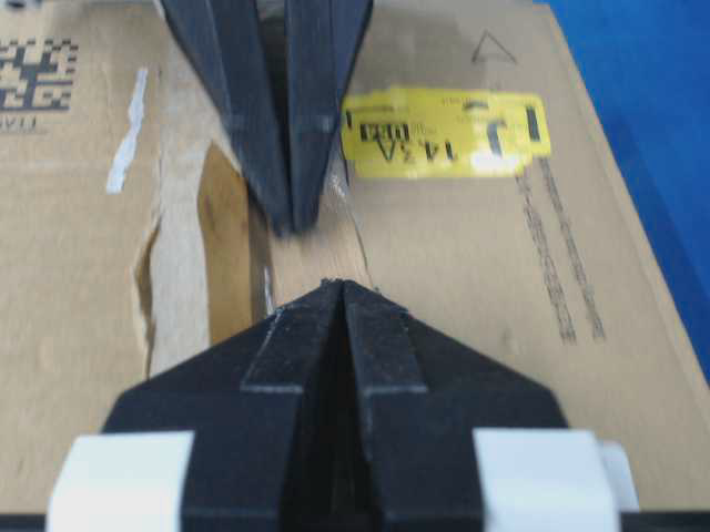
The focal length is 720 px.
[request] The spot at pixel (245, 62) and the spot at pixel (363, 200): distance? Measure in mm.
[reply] 49
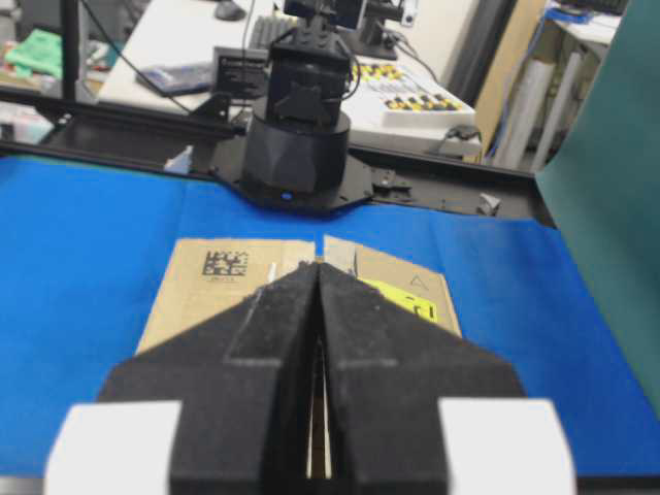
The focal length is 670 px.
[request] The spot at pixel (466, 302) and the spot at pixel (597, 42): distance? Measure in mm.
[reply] 2148
